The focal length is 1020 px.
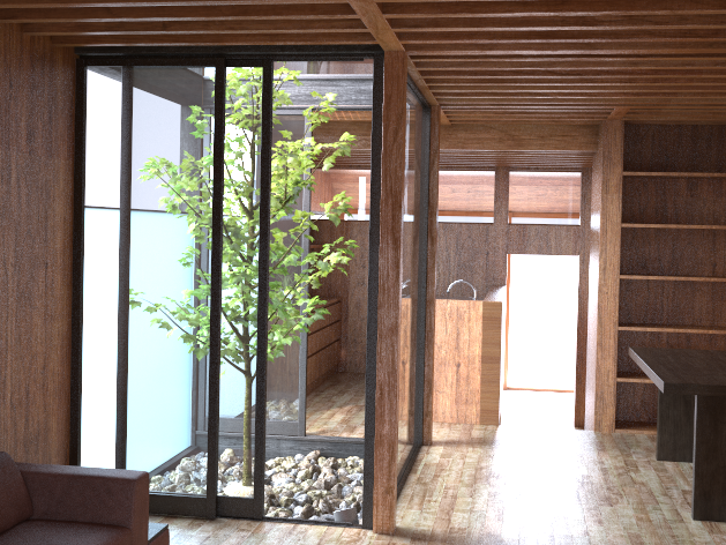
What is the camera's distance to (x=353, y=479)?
6.50 m

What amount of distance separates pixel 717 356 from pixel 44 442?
4037mm

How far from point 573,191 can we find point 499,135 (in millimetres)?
2259

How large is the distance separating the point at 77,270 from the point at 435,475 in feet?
8.02

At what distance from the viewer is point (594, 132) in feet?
26.1

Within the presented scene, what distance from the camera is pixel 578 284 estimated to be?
33.0 feet

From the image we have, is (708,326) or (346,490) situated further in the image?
(708,326)

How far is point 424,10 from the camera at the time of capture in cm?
398

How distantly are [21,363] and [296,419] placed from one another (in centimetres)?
280

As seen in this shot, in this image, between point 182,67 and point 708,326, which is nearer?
point 182,67

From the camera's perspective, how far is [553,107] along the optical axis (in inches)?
270

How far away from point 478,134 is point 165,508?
421 cm

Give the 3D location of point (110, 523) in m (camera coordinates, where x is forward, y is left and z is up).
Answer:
(3.91, 0.97, -0.96)

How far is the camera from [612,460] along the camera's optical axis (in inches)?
262

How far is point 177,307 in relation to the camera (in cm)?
506

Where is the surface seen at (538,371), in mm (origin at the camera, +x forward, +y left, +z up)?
(12337, -2101, -1182)

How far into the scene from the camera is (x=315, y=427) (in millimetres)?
7469

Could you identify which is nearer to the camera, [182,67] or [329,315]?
[182,67]

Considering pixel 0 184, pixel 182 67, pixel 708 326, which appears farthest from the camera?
pixel 708 326

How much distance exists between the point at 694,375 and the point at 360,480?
219 centimetres

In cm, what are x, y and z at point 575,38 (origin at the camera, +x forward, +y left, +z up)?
(445, -92, 101)

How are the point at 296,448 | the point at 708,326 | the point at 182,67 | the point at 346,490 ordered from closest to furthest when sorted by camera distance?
the point at 182,67 → the point at 346,490 → the point at 296,448 → the point at 708,326

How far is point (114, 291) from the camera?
5.10 meters
